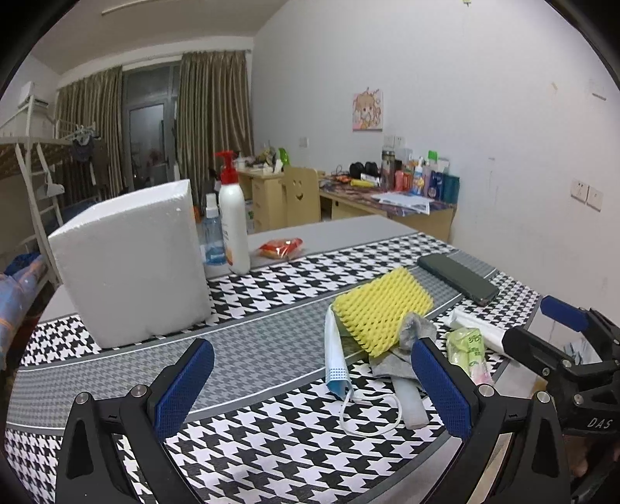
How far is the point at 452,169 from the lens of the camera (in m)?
0.99

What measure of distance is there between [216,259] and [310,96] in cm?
210.8

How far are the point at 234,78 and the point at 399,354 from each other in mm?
4074

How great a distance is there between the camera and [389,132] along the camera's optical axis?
1250 mm

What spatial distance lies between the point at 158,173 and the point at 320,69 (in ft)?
9.11

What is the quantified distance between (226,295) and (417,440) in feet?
0.97

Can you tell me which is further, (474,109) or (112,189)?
(112,189)

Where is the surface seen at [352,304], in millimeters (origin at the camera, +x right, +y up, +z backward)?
(38, -32, -219)

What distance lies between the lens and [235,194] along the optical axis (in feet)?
1.07

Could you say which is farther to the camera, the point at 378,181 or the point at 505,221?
the point at 378,181

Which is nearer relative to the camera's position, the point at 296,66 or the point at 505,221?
the point at 505,221

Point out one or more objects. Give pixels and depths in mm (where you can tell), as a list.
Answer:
- blue face mask [335, 360]: 181 mm
- grey sock [414, 333]: 200 mm
- green tissue pack [467, 349]: 191 mm
- desk [248, 349]: 240 mm
- yellow foam net [381, 310]
- white foam block [132, 263]: 189 mm

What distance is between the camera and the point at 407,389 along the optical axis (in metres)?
0.18

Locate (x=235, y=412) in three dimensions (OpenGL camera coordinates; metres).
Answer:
(-0.065, -0.122, -0.172)

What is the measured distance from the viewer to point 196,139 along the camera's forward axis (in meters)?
2.83

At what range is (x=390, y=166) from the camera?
3.803ft

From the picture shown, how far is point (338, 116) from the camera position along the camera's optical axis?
1586 millimetres

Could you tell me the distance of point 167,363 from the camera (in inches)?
8.28
